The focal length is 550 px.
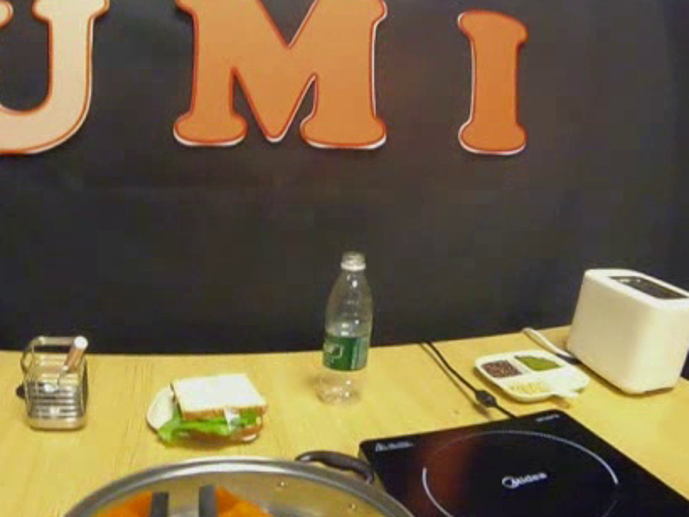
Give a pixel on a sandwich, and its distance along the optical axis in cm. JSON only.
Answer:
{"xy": [213, 406], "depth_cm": 58.1}

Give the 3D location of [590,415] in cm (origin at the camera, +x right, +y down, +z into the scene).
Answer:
(35.1, 23.7, 65.6)

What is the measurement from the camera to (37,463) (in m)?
0.466

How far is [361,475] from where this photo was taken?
47.2 centimetres

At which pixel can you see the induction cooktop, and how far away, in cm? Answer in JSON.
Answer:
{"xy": [541, 512], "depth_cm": 40.4}

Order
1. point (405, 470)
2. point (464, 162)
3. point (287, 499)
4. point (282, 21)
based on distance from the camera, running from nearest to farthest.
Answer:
1. point (287, 499)
2. point (405, 470)
3. point (282, 21)
4. point (464, 162)

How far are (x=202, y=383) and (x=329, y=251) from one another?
15.29 inches

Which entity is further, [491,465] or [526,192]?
[526,192]

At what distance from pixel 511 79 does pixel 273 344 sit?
0.710 meters

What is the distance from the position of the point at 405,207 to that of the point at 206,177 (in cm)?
35.3

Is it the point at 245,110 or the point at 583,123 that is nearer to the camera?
the point at 245,110

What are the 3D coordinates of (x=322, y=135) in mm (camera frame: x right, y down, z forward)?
(-30, -228, 870)

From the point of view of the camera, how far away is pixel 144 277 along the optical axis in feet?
2.841

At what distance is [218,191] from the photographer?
853mm

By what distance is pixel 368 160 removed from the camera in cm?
90.6

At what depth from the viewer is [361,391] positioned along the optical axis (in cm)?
72.0

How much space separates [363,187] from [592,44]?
2.030 feet

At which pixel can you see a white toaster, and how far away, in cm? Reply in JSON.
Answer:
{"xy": [634, 327], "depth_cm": 70.2}

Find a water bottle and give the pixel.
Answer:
[346, 327]

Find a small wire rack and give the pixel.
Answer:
[54,381]

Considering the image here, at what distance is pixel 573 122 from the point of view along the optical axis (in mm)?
999

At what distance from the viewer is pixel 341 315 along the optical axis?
2.262 feet
